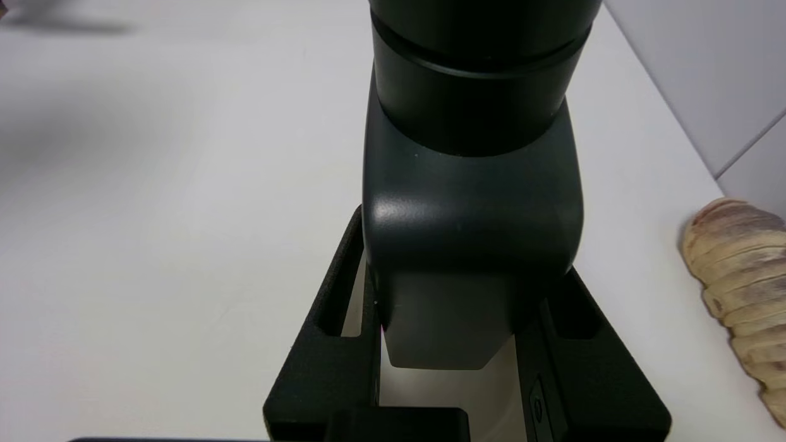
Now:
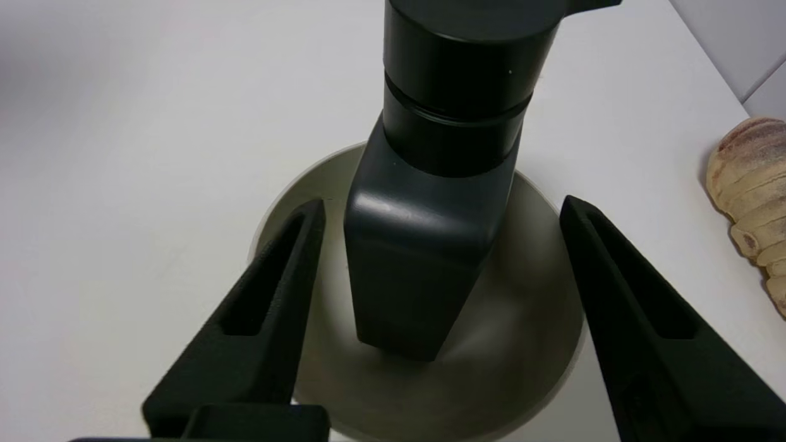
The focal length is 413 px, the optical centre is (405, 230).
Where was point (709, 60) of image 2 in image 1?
[689, 138]
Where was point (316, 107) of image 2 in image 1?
[348, 166]
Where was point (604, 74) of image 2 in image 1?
[597, 147]
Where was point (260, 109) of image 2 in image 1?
[300, 166]
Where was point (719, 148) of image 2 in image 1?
[693, 222]
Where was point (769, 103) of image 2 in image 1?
[740, 181]
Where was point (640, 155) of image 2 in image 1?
[627, 221]
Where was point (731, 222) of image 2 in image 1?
[703, 286]
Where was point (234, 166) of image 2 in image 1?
[278, 217]
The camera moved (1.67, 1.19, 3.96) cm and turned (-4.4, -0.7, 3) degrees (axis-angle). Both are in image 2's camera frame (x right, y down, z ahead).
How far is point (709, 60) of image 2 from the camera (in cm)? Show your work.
In image 1: (689, 138)
Lens distortion: small
Corrected for the turn = (689, 138) rotated by (4.4, 0.7, -3) degrees = (697, 88)
Parallax in y = 88 − 60 = 28 px
Pixels from centre = 88 − 230 = -142 px
Depth = (focal length × move down − pixels from centre × move ahead) / parallax = (413 × 1.19 − (-142) × 3.96) / 28 = (491.47 − (-562.32)) / 28 = 1053.79 / 28 = 37.6 cm
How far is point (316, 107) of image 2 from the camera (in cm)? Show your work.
In image 1: (348, 166)
Lens distortion: small
Corrected for the turn = (348, 166) rotated by (4.4, 0.7, -3) degrees = (348, 136)
Parallax in x = 348 − 316 = 32 px
Pixels from centre = 348 − 405 = -57 px
Depth = (focal length × move right − pixels from centre × move ahead) / parallax = (413 × 1.67 − (-57) × 3.96) / 32 = (689.71 − (-225.72)) / 32 = 915.43 / 32 = 28.6 cm
